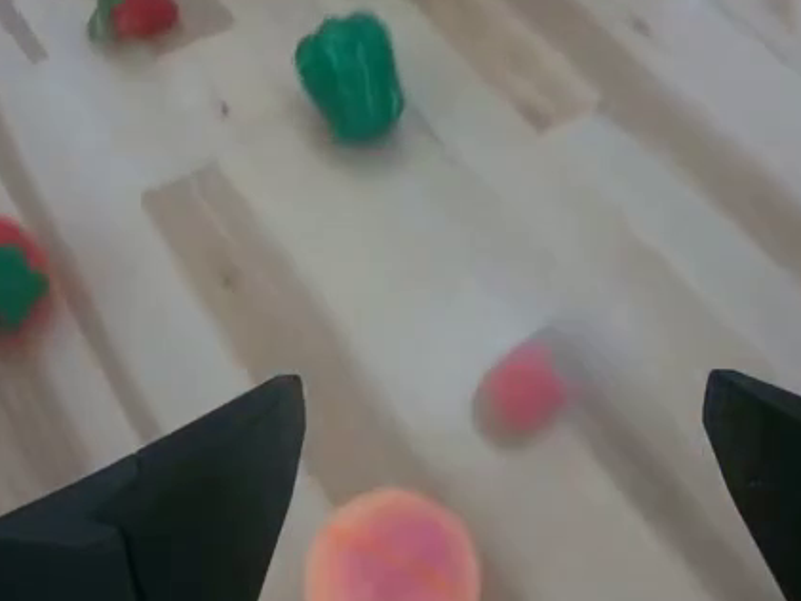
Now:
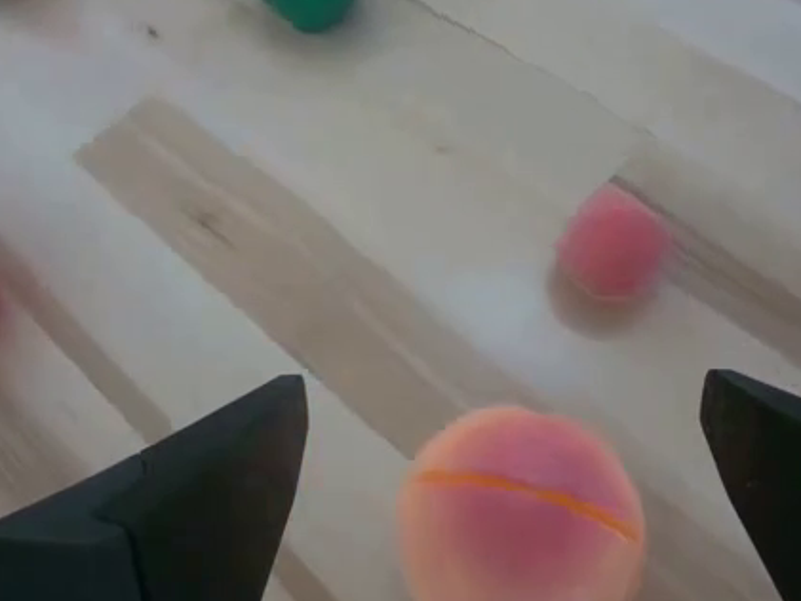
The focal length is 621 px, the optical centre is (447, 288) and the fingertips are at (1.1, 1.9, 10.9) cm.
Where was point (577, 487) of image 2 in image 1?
[435, 564]
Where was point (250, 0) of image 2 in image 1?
[305, 100]
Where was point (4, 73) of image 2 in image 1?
[101, 112]
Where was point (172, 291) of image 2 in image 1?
[189, 330]
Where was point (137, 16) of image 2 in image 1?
[216, 91]
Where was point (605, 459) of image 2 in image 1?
[461, 546]
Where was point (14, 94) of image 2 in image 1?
[105, 132]
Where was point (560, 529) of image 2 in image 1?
[414, 590]
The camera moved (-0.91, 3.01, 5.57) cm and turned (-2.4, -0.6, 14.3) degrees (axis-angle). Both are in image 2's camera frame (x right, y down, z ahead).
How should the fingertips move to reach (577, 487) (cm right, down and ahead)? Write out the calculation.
In image 1: (435, 564)
Lens distortion: small
With the camera's turn undone = (435, 564) rotated by (2.4, 0.6, -14.3) degrees = (506, 528)
Disparity in x = 506 − 577 = -71 px
Pixels from centre = 506 − 447 = 59 px
Depth = (focal length × move right − pixels from centre × move ahead) / disparity = (621 × (-0.91) − 59 × 5.57) / (-71) = (-565.11 − 328.63) / (-71) = -893.74 / (-71) = 12.6 cm
Right of the camera = (x − centre x) × depth / focal length = (577 − 447) × 12.6 / 621 = 2.6 cm
Down from the camera = (y − centre y) × depth / focal length = (487 − 288) × 12.6 / 621 = 4.0 cm
Offset = (right, down, depth) − fingertips = (2.6, 4.0, 12.6) − (1.1, 1.9, 10.9) = (1.5, 2.1, 1.7) cm
Between the fingers? no
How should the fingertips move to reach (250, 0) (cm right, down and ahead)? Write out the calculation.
In image 1: (305, 100)
Lens distortion: small
With the camera's turn undone = (305, 100) rotated by (2.4, 0.6, -14.3) degrees = (264, 113)
Disparity in y = 113 − 0 = 113 px
Pixels from centre = 113 − 288 = -175 px
Depth = (focal length × move down − pixels from centre × move ahead) / disparity = (621 × 3.01 − (-175) × 5.57) / 113 = (1869.21 − (-974.75)) / 113 = 2843.96 / 113 = 25.2 cm
Right of the camera ≈ -8.1 cm
Down from the camera ≈ -11.8 cm
Offset = (right, down, depth) − fingertips = (-8.1, -11.8, 25.2) − (1.1, 1.9, 10.9) = (-9.2, -13.7, 14.3) cm
Between the fingers? no
